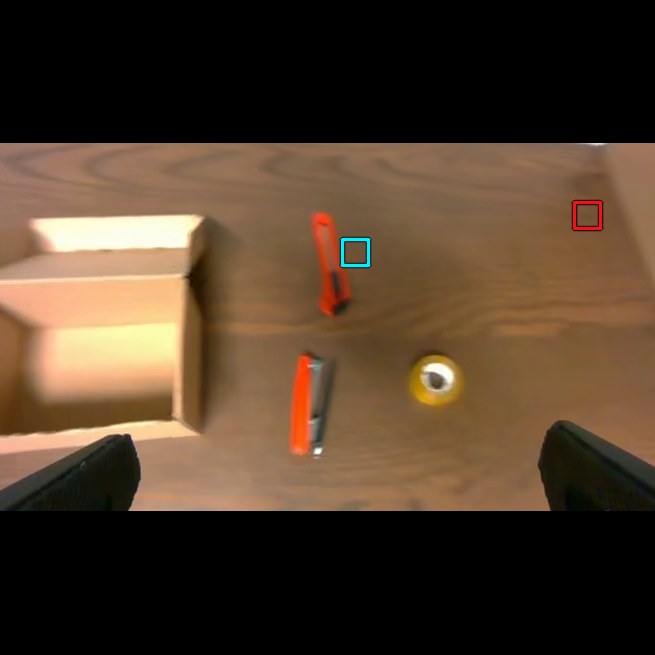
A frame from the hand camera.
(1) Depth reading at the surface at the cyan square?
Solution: 20.5 inches
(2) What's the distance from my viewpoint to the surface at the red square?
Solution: 23.8 inches
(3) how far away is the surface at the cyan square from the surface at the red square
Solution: 15.0 inches
